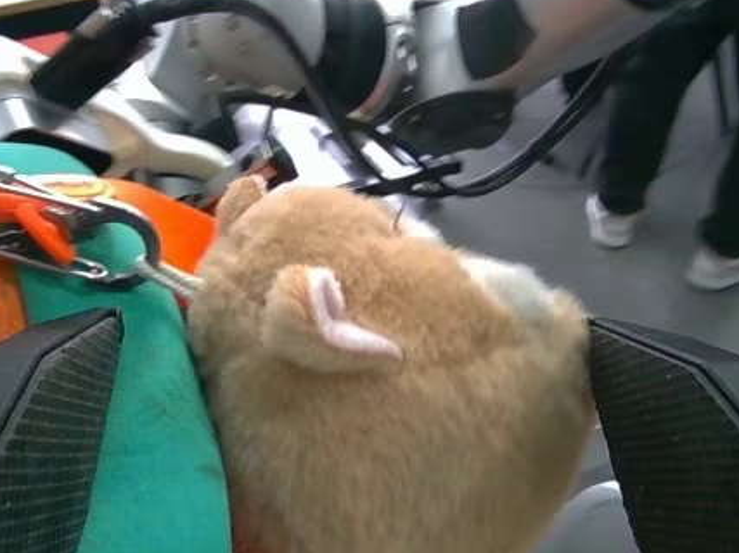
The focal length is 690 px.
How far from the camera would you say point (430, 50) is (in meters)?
0.338

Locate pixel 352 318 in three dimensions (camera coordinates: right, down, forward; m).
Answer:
(-0.003, 0.006, 0.104)

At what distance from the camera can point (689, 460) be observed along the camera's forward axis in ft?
0.257

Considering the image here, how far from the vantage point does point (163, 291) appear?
0.385 feet

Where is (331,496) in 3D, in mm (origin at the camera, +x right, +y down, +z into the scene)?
(-6, 32, 99)

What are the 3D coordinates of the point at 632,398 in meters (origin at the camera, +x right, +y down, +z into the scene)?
(0.034, 0.016, 0.092)

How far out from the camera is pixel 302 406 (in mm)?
103

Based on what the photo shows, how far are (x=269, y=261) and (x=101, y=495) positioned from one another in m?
0.044

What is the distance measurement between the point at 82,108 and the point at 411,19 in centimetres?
20.0

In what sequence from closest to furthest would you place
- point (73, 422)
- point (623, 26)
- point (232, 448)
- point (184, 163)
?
1. point (73, 422)
2. point (232, 448)
3. point (184, 163)
4. point (623, 26)

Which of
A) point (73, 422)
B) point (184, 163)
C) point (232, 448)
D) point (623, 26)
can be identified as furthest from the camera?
point (623, 26)

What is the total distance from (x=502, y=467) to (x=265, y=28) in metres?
0.219

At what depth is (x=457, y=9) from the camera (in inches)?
13.33

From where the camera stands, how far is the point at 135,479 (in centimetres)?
9.4

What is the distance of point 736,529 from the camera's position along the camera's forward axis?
0.071 metres

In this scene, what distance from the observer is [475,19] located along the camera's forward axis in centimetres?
33.1

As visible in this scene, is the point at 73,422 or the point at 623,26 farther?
the point at 623,26

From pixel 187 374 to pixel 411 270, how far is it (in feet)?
0.131

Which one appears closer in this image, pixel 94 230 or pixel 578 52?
pixel 94 230

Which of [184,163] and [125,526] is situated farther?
[184,163]

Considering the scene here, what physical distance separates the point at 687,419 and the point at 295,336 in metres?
0.051

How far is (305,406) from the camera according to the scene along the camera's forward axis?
102 mm
